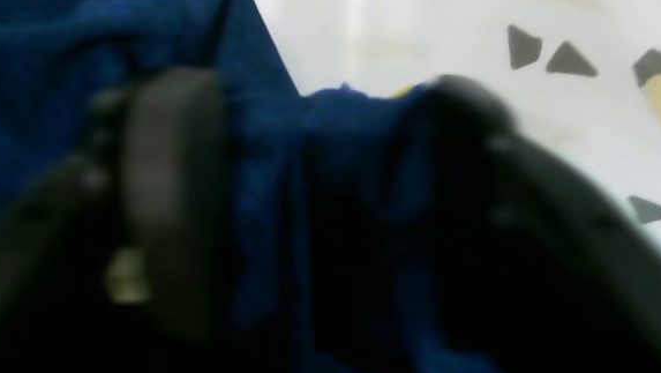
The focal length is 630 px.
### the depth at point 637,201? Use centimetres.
About 13.5 centimetres.

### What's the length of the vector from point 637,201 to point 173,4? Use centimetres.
About 10.2 centimetres.

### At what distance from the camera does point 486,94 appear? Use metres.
About 0.127 metres.

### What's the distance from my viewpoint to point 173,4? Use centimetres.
About 11.6 centimetres.

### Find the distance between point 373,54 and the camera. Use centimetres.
About 13.1 centimetres.

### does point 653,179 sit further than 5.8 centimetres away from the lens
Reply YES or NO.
YES.

